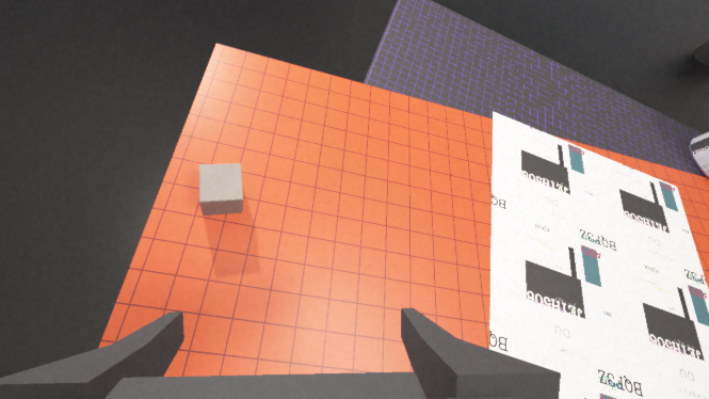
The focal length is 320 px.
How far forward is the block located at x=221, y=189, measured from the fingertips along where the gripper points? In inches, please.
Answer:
Roughly 2.9 in.
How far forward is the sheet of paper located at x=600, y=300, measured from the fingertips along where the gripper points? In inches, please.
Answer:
Roughly 4.7 in.
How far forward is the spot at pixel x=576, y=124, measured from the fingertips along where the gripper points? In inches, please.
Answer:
Roughly 8.6 in.
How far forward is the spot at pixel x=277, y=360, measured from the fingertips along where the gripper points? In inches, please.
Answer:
Roughly 2.1 in.
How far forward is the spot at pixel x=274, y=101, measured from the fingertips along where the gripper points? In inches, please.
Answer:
Roughly 5.7 in.
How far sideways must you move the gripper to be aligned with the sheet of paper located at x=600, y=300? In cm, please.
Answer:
Around 22.4 cm to the right.
